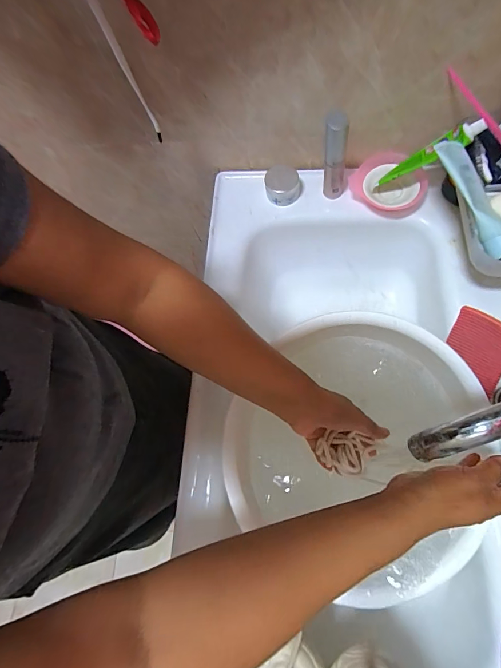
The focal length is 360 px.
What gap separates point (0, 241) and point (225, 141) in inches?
17.54

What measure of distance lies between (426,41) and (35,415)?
1.867 ft

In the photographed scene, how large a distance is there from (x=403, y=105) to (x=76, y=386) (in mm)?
560

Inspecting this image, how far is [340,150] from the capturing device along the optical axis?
483 millimetres

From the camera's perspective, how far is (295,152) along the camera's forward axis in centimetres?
58.7

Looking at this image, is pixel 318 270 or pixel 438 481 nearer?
pixel 438 481

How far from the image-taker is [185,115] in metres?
0.532

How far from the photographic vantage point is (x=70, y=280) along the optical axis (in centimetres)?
29.0

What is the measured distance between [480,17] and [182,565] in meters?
0.636

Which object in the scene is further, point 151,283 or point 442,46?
point 442,46

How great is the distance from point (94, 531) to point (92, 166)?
0.580 meters

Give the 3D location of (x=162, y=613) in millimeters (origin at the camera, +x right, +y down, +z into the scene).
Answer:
(-57, 188, 281)

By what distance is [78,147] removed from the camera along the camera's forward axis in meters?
0.618

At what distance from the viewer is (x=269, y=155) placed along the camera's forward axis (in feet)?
1.966

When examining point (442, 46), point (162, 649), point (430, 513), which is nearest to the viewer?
point (162, 649)

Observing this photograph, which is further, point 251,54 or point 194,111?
point 194,111

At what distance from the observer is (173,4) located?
0.378 metres

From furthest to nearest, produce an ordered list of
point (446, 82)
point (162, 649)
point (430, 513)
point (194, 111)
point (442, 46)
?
point (194, 111)
point (446, 82)
point (442, 46)
point (430, 513)
point (162, 649)

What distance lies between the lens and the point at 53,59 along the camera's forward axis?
474 millimetres

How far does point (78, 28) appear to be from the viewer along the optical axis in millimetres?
434

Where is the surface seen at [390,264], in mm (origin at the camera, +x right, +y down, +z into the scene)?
(256, -132, 616)

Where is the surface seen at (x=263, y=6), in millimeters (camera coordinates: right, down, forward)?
(17, -380, 372)

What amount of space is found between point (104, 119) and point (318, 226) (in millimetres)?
383
